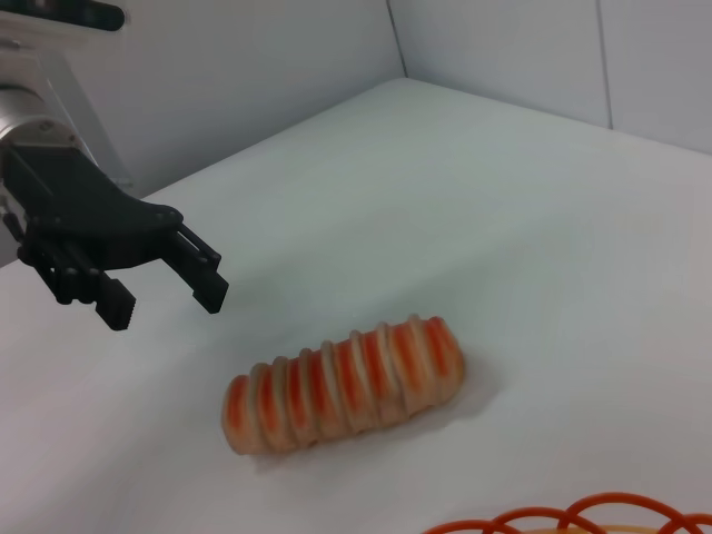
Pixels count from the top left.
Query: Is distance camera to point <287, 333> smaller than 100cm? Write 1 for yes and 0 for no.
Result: 1
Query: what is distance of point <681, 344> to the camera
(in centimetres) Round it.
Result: 37cm, roughly.
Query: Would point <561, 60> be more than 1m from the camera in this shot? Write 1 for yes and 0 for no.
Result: 0
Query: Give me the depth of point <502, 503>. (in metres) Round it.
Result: It's roughly 0.33m from the lens.
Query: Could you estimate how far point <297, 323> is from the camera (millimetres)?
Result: Roughly 513mm from the viewpoint.
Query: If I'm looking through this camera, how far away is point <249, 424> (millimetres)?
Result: Point <249, 424> sits about 383mm away.
